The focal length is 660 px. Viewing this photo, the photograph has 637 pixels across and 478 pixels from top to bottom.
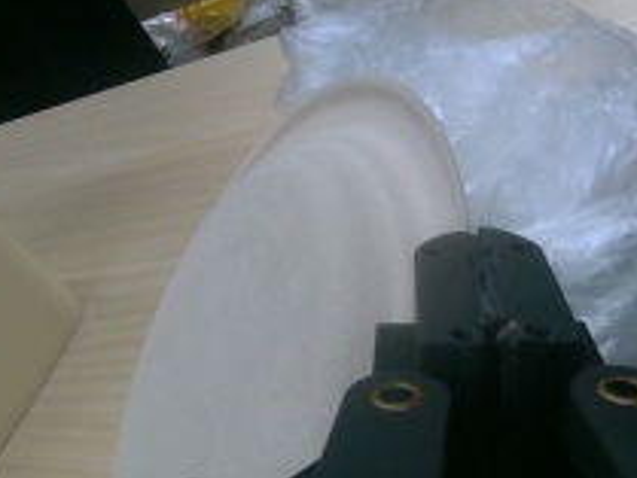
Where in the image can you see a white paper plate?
(291,315)

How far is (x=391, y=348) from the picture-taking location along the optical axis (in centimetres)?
8.5

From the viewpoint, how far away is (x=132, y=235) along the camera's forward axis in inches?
14.50

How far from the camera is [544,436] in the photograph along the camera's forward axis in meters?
0.076

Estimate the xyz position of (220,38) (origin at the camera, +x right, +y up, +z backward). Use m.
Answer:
(-0.334, 0.709, -2.398)

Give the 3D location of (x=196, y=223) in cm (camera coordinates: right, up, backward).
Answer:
(-5.9, 0.8, -34.2)

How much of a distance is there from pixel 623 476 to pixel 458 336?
28 millimetres

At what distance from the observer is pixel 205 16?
95.09 inches

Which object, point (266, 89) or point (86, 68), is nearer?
point (266, 89)

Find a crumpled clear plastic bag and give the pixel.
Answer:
(559,129)

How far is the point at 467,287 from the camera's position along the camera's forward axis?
0.090 meters

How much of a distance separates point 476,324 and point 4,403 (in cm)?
26.2

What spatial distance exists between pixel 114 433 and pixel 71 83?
4.829 feet

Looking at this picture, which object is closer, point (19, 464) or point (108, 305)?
point (19, 464)

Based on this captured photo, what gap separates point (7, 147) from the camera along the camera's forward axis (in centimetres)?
59.9

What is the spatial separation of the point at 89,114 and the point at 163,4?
1484 mm

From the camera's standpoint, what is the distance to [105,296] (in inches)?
13.29

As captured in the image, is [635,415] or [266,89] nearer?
[635,415]

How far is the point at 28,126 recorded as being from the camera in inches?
24.20
